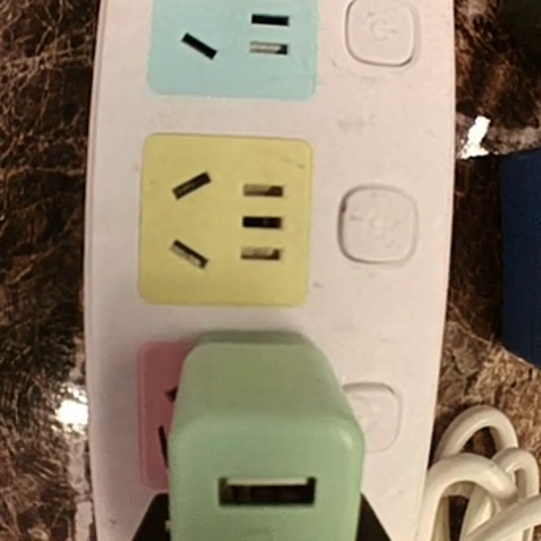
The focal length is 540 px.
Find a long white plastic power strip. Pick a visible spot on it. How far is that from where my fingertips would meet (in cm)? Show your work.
Where the fingertips would meet: pixel (275, 519), depth ~ 9.2 cm
Long white plastic power strip: pixel (344, 73), depth ~ 10.8 cm
Ahead = object depth - fingertip depth = 10.8 - 9.2 = 1.6 cm
Right of the fingertips ~ 1.5 cm
Down from the fingertips ~ -8.7 cm
Total distance = sqrt(ahead**2 + right**2 + down**2) = sqrt(1.6**2 + 1.5**2 + (-8.7)**2) = 9.0 cm
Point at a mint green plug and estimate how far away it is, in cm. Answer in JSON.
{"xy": [267, 436], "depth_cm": 6.3}
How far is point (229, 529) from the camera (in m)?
0.063
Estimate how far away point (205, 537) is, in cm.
6.3
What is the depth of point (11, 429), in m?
0.133
